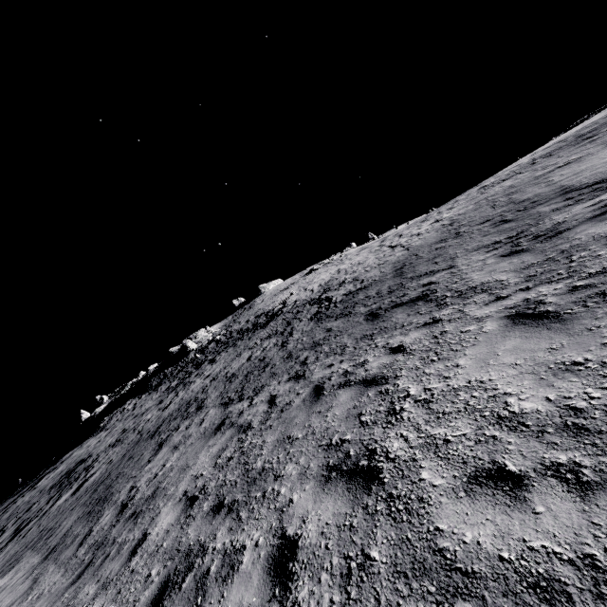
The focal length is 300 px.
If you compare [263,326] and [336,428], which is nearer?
[336,428]

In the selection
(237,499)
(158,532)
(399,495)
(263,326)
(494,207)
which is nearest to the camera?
(399,495)

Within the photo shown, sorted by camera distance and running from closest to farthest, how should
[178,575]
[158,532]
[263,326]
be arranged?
1. [178,575]
2. [158,532]
3. [263,326]

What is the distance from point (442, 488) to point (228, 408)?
9.36 m

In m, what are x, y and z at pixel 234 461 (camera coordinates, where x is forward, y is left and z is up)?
(6.04, 1.37, -3.14)

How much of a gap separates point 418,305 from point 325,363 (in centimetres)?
294

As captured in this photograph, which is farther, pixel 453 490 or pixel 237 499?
pixel 237 499

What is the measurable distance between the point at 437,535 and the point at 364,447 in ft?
4.96

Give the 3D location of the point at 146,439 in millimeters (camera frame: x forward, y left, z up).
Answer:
(13867, 7172, -6219)

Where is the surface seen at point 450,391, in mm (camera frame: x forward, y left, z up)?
(3564, -1732, -1030)

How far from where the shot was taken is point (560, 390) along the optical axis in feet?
8.56

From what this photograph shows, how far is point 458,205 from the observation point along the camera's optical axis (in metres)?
21.1

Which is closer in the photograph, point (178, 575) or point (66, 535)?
point (178, 575)

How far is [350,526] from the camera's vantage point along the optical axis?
2.62 meters

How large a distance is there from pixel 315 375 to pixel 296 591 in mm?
5604

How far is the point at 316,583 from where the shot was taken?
2.33 m

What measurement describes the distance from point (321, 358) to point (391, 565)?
23.5 feet

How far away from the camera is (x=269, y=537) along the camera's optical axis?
3.20 metres

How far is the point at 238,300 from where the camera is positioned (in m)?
64.6

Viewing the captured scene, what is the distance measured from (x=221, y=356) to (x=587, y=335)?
24899mm

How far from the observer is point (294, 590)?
241 cm

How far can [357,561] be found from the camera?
2281 mm

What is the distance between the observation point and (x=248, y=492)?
4.43 m
